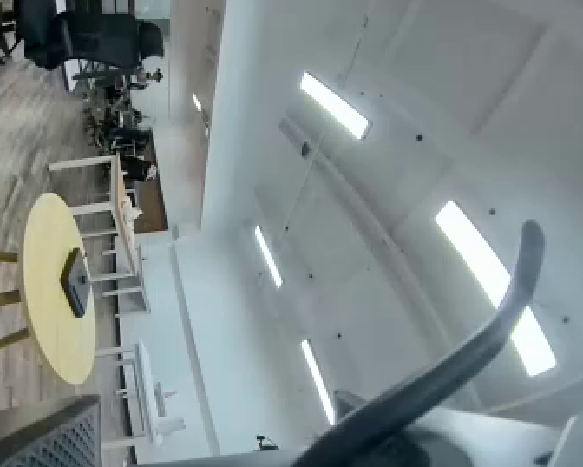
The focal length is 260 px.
How far away from the viewer does point (x=226, y=346) sit?
4.86 m
Let me know the depth of point (x=177, y=223).
6.14 m
How far away does point (x=13, y=56) sit from the point where this was shot?
1.24 m
